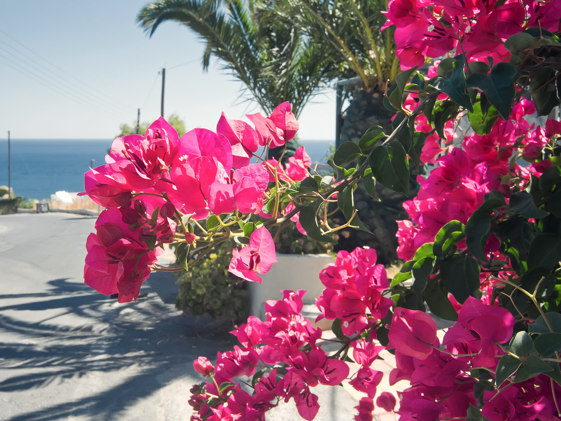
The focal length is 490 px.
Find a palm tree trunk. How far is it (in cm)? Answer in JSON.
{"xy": [363, 202], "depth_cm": 464.1}
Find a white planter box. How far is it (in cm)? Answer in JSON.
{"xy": [288, 280], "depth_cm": 373.4}
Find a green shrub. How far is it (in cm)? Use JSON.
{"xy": [213, 289], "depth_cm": 405.3}
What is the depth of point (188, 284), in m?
4.16
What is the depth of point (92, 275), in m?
1.11
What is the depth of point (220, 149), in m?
1.12
